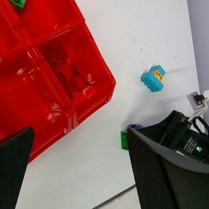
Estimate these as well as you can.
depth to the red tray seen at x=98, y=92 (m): 0.419
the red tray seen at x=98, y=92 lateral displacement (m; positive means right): 0.032
